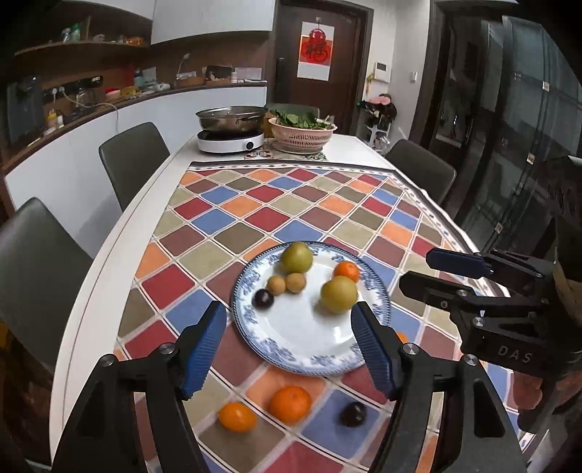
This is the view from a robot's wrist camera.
[request] Find the real distance, not the image one, between the dark plum near (352,414) and the checkered cloth near (291,204).
[reply] 41.9 centimetres.
[request] As seen in the photo, which lies farther from the camera: the checkered cloth near (291,204) or the spot at pixel (228,362)?
[reply] The checkered cloth near (291,204).
[request] Work out how far the spot at pixel (149,112) is from the camera's viewpoint.
[reply] 118.4 centimetres.
[request] Measure the spot at pixel (396,167) to the blue-and-white plate near (291,349), straight line.
[reply] 86.9 centimetres.
[request] Give me the depth of the pan near (232,122).
[reply] 63.6 centimetres.
[request] Figure out whether the orange near (346,271) or the dark plum near (352,414) is nearer the camera.
[reply] The dark plum.
[request] Give me the range from the camera to the blue-and-white plate near (291,349).
[reply] 24.4 centimetres.
